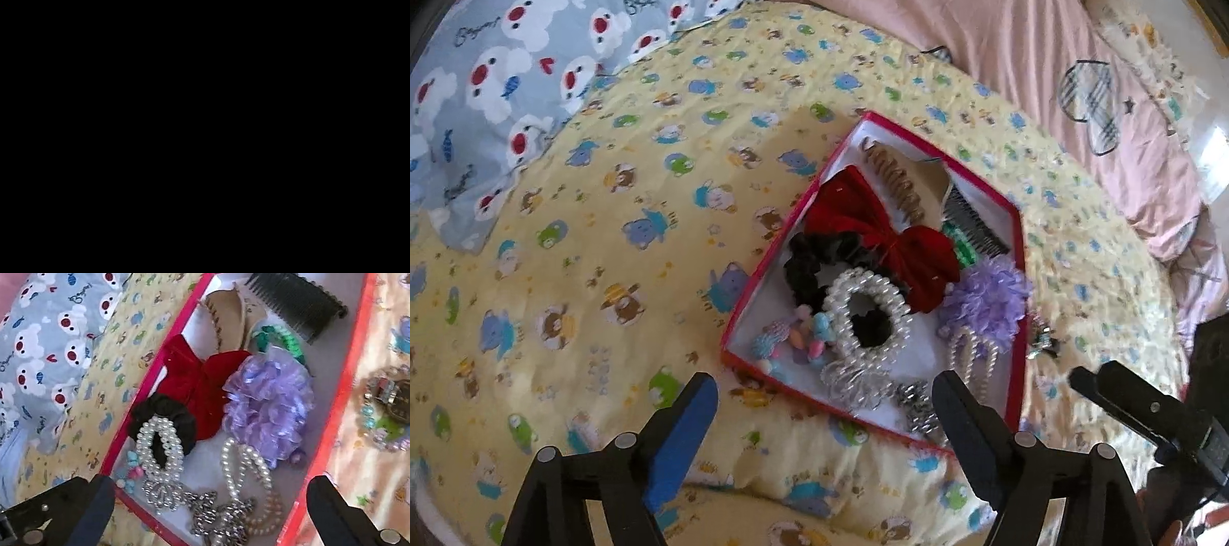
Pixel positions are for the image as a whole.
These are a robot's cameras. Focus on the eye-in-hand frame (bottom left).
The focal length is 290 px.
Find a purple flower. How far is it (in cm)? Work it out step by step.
Pixel: (267, 406)
Edges: (233, 373), (303, 430)
Size in the image = sqrt((303 - 233)^2 + (430 - 373)^2) = 90 px
True size: about 6.4 cm
Depth = focal length * true size / size in the image = 290 * 6.4 / 90 = 20.6 cm
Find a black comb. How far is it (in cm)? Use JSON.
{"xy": [296, 298], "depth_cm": 25.4}
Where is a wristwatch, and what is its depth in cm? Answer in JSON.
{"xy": [409, 402], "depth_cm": 16.0}
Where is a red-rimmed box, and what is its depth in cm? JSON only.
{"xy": [352, 359], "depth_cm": 18.0}
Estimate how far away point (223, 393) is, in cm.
24.5
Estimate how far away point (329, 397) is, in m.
0.194
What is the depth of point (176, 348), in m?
0.302
